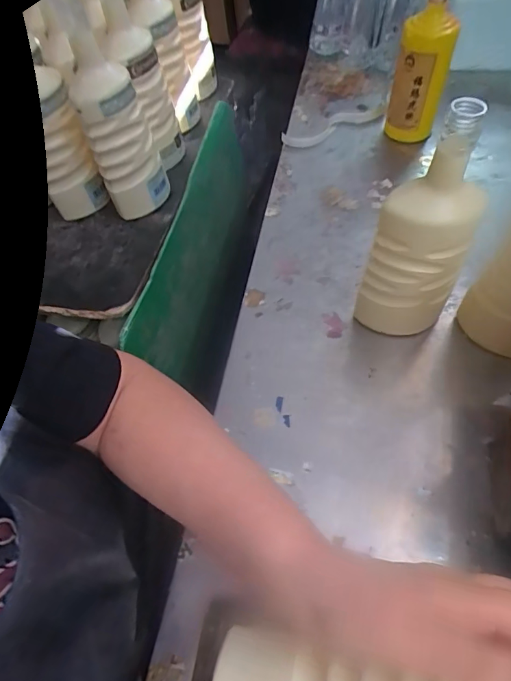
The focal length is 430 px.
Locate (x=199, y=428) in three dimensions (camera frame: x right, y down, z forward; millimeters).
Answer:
(-41, 65, 320)

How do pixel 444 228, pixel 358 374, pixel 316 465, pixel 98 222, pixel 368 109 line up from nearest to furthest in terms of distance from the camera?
pixel 444 228, pixel 316 465, pixel 358 374, pixel 98 222, pixel 368 109

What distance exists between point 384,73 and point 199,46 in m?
0.354

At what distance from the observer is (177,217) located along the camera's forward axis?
0.583 meters

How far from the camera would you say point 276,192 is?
67.5 cm

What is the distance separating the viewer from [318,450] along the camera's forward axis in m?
0.444

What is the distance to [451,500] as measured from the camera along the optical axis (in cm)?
40.9

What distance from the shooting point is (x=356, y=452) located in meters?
0.442

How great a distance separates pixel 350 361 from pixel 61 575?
36.1 centimetres

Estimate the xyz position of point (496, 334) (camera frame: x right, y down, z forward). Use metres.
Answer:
(0.271, -0.007, 0.479)

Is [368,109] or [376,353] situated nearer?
[376,353]

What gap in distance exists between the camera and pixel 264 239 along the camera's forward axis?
60.9cm

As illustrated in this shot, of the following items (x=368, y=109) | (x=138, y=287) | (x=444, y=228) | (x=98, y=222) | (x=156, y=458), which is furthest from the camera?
(x=368, y=109)

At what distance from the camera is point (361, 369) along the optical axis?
0.499m

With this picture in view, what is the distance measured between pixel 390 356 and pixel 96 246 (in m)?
0.414

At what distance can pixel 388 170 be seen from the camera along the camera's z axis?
27.25 inches

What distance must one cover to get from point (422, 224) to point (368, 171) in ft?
1.142

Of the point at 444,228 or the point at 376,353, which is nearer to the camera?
the point at 444,228

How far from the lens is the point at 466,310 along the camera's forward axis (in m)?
0.499

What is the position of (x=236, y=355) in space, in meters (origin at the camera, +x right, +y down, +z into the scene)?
(-0.022, 0.018, 0.515)

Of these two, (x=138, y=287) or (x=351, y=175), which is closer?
(x=138, y=287)

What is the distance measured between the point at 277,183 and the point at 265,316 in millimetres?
256

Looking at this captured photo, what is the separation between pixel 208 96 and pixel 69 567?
75.5 cm
